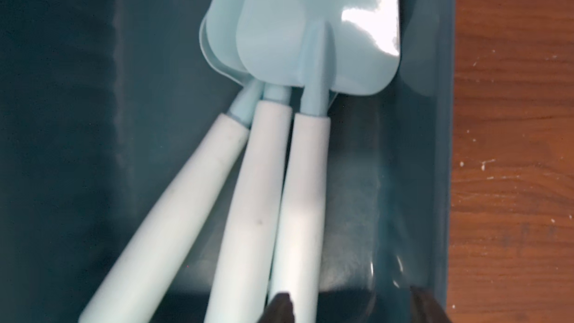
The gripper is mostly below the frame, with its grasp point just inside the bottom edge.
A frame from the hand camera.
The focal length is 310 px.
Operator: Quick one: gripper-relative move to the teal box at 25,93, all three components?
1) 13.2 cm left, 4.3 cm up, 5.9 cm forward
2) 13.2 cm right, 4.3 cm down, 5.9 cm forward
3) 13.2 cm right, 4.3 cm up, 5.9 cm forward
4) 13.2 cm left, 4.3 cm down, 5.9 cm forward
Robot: 1
